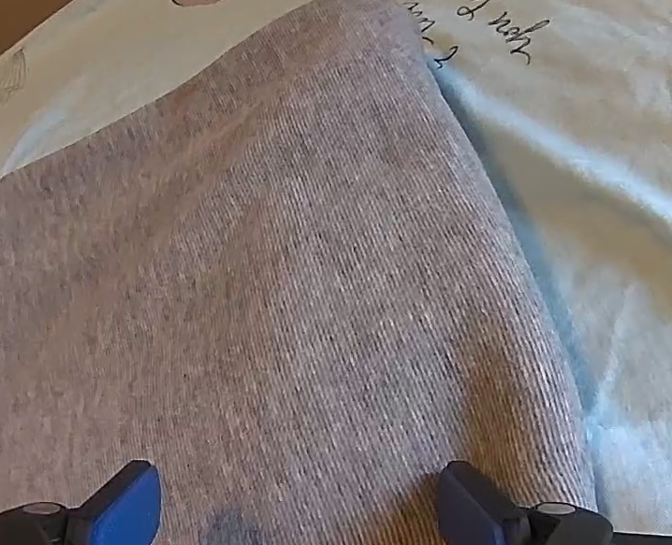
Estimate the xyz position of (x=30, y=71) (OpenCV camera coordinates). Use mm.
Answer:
(-259, -176, 546)

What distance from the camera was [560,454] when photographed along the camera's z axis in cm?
13.4

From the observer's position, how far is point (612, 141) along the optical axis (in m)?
0.216

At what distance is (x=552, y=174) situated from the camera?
0.221m

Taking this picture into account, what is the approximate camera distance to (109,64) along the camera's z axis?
463 millimetres

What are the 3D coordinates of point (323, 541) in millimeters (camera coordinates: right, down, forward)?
(-2, 58, 143)

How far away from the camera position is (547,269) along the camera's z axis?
0.207m

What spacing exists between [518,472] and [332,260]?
7.4 cm

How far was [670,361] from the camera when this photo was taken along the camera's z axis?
0.557 ft

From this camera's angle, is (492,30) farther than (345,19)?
Yes

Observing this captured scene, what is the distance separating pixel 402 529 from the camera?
0.138 metres

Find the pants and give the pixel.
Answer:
(213,277)

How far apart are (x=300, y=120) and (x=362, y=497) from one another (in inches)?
4.60

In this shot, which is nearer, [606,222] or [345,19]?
[606,222]

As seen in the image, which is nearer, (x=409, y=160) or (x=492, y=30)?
(x=409, y=160)

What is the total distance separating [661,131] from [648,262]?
5.0cm

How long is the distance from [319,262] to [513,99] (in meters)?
0.117

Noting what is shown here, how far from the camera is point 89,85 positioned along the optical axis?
0.456 meters
